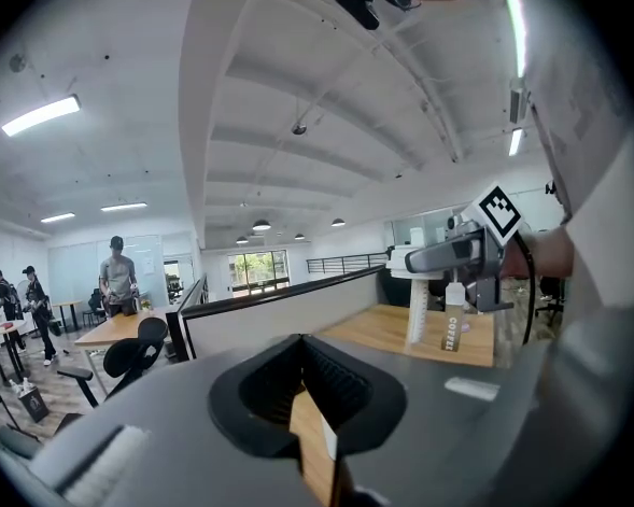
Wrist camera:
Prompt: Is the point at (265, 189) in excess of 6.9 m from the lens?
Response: No.

